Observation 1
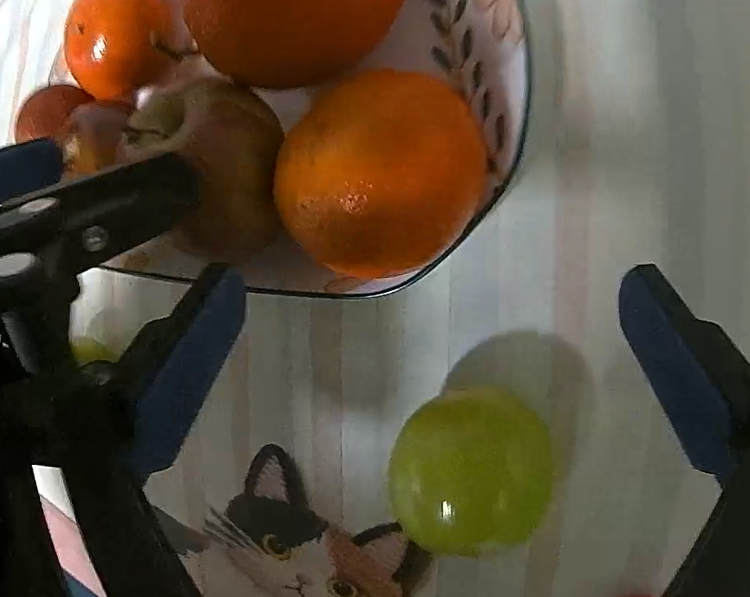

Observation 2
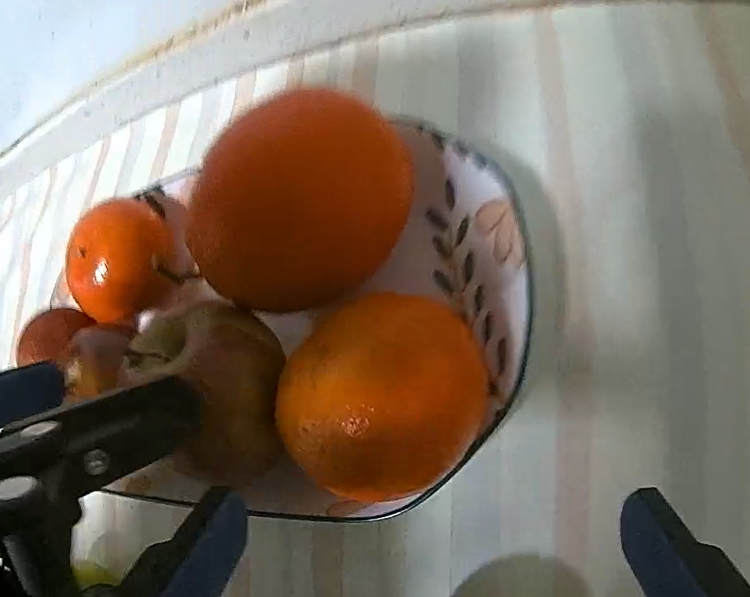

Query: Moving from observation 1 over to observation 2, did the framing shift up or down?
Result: up
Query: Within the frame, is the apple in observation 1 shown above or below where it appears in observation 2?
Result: above
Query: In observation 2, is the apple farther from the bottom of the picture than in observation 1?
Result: no
